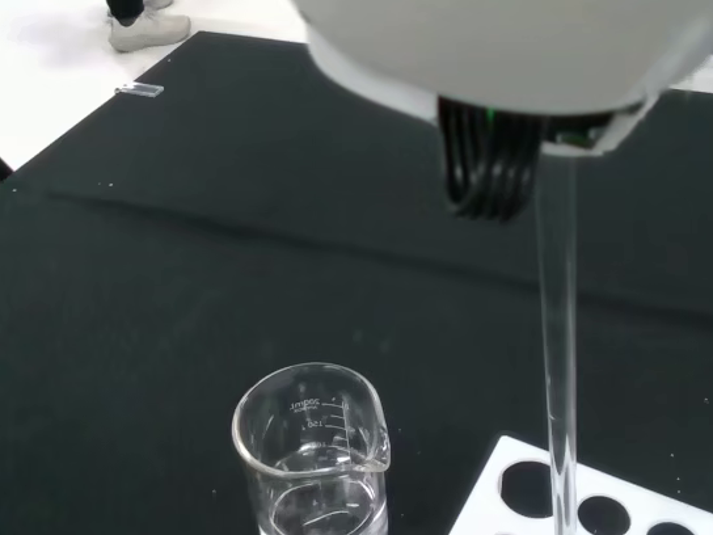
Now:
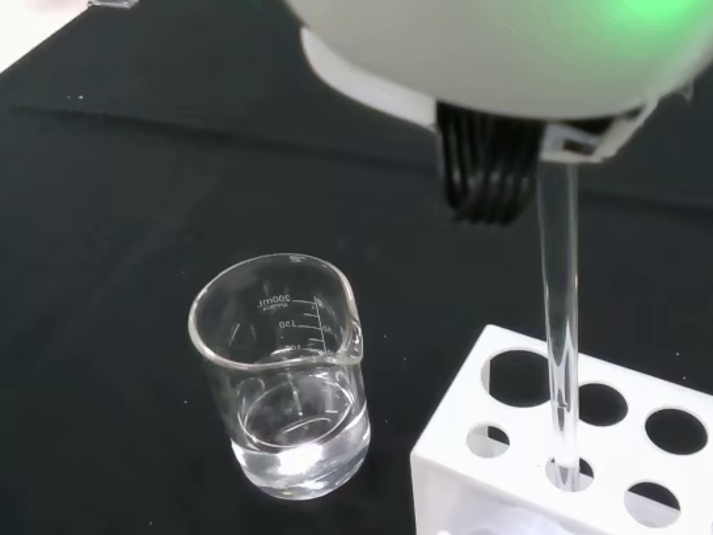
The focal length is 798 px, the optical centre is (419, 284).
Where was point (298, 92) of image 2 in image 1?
[315, 185]
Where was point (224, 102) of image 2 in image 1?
[246, 193]
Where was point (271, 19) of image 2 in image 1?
[290, 111]
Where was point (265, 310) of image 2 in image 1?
[296, 411]
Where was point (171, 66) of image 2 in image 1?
[195, 155]
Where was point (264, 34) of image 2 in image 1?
[283, 127]
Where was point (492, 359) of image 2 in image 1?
[506, 469]
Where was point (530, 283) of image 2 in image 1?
[534, 381]
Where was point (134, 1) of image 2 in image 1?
[159, 90]
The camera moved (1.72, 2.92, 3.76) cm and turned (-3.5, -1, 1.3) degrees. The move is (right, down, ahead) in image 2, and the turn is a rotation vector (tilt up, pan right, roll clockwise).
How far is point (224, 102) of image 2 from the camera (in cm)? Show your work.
Same point in image 1: (246, 193)
Lens distortion: small
Corrected for the turn = (246, 193) rotated by (3.5, 1, -1.3) degrees = (257, 147)
Shift in y = 147 − 102 = 45 px
Pixels from centre = 147 − 284 = -137 px
Depth = (focal length × move down − pixels from centre × move ahead) ÷ shift = (798 × 2.92 − (-137) × 3.76) ÷ 45 = (2330.16 − (-515.12)) ÷ 45 = 2845.28 ÷ 45 = 63.2 cm
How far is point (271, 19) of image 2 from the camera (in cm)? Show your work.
Same point in image 1: (290, 111)
Lens distortion: small
Corrected for the turn = (290, 111) rotated by (3.5, 1, -1.3) degrees = (298, 63)
Shift in y = 63 − 19 = 44 px
Pixels from centre = 63 − 284 = -221 px
Depth = (focal length × move down − pixels from centre × move ahead) ÷ shift = (798 × 2.92 − (-221) × 3.76) ÷ 44 = (2330.16 − (-830.96)) ÷ 44 = 3161.12 ÷ 44 = 71.8 cm
